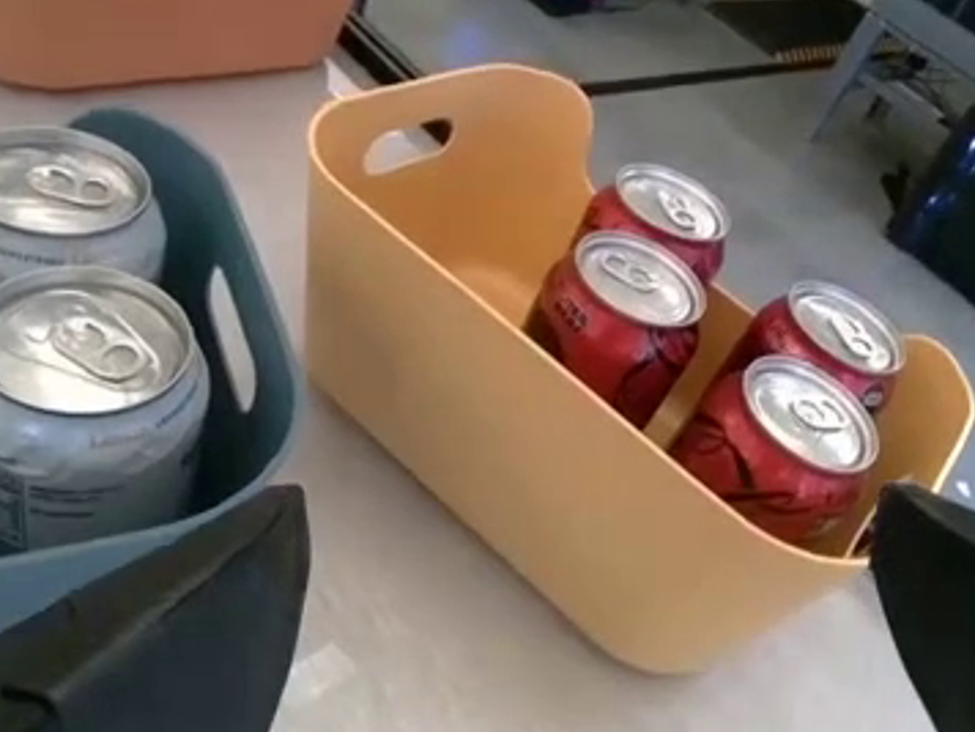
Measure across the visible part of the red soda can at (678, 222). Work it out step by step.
Real span ≈ 6.0 cm
Edge pixels: (595, 194), (725, 239)
Span in pixels = √((725 − 595)² + (239 − 194)²) = 138 px
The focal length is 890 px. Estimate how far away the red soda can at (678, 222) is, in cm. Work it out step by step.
Depth = focal length × real span / span in pixels = 890 × 6.0 / 138 = 38.7 cm
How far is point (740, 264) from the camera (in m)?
2.464
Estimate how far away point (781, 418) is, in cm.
31.5
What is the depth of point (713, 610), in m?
0.319
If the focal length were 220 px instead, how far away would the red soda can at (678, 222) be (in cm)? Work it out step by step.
Depth = focal length × real span / span in pixels = 220 × 6.0 / 138 = 9.6 cm
